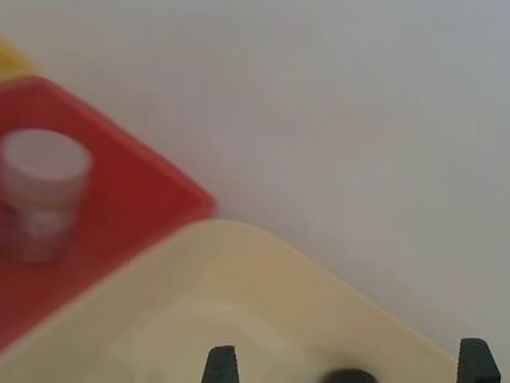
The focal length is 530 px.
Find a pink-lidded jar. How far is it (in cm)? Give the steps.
Pixel: (44, 165)
Edges: (44, 131), (44, 260)
Apparent size = 260 - 131 = 129 px
Physical size ≈ 8.3 cm
Distance from the camera = focal length * physical size / apparent size = 530 * 8.3 / 129 = 34.1 cm
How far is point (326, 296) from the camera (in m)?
0.37
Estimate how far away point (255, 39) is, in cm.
38.0
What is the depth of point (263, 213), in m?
0.44
